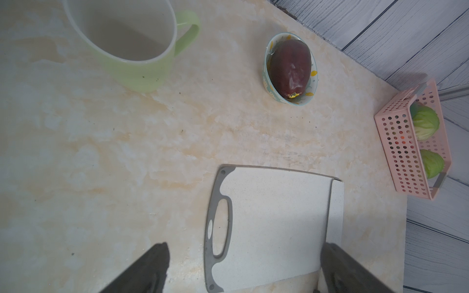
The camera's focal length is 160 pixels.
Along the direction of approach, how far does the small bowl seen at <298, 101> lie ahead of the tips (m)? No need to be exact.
Approx. 0.25 metres.
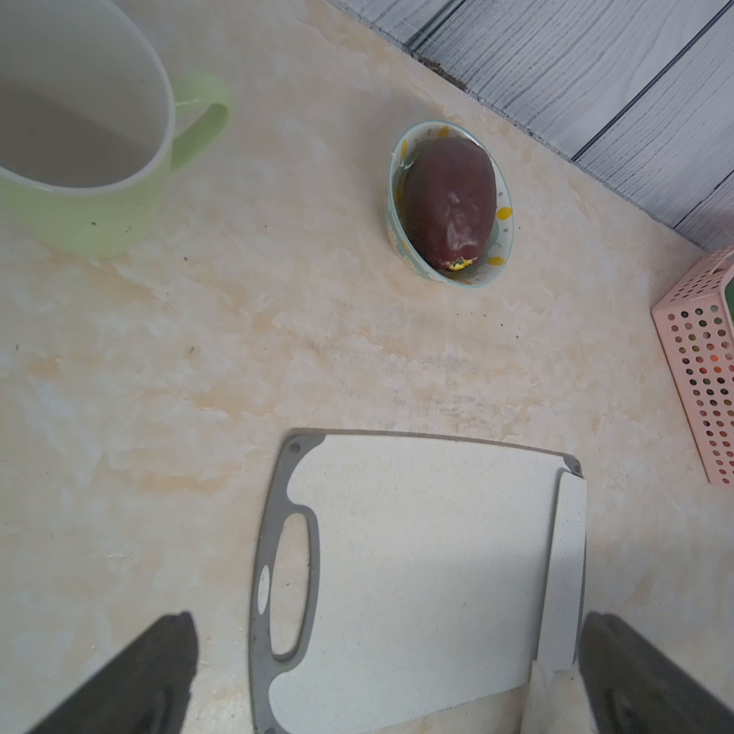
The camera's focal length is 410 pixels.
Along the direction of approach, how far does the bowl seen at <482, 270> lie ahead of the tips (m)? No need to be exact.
Approx. 0.28 metres.
